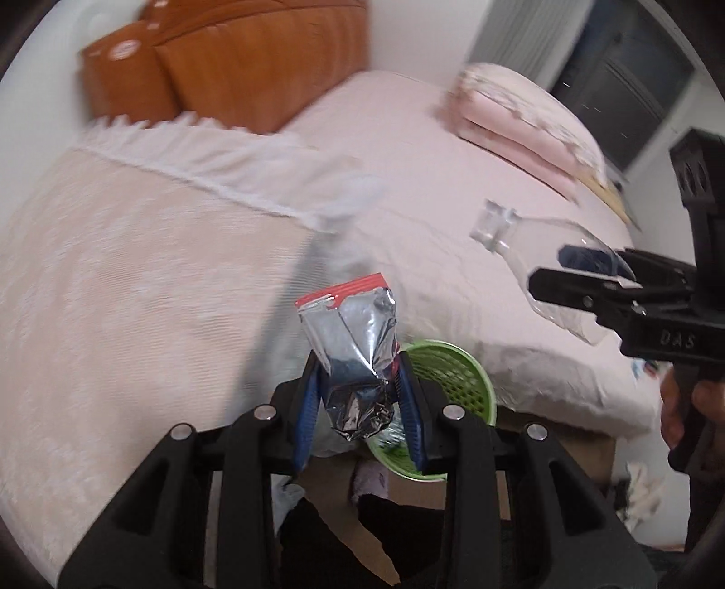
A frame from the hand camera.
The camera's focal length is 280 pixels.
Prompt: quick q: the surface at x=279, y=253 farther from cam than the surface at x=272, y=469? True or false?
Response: true

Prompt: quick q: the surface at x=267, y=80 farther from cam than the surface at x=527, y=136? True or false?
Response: false

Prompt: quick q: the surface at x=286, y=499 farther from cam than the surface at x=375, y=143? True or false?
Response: false

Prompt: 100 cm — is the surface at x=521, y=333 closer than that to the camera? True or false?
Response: true

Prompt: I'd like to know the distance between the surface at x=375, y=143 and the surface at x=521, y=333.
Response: 71.5 cm

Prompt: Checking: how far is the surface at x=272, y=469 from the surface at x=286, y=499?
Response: 68.2 cm

